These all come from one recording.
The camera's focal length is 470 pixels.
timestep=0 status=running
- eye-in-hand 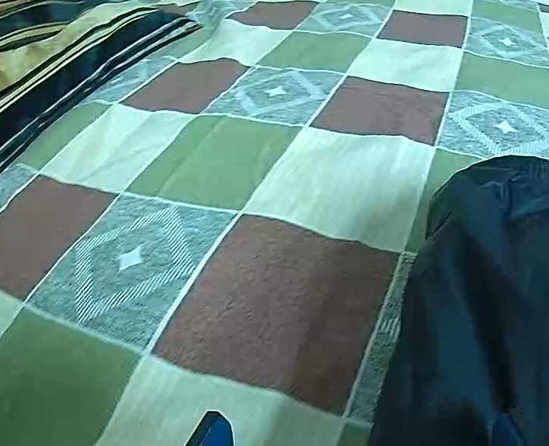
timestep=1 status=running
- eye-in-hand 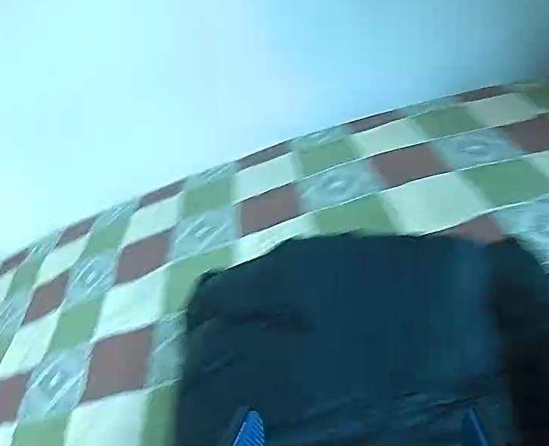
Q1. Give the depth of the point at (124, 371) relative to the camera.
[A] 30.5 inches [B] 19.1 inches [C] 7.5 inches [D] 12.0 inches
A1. [B] 19.1 inches

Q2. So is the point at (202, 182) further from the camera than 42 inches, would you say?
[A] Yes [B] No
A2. [B] No

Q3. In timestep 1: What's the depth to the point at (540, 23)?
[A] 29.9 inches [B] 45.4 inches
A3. [A] 29.9 inches

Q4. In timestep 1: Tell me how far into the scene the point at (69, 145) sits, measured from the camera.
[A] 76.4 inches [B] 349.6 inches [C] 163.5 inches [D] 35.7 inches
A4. [D] 35.7 inches

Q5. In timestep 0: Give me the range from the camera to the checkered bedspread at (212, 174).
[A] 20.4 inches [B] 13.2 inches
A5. [B] 13.2 inches

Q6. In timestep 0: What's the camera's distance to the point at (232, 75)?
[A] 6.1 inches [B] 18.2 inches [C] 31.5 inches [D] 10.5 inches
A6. [B] 18.2 inches

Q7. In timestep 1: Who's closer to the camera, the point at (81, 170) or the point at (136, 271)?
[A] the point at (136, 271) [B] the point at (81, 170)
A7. [A] the point at (136, 271)

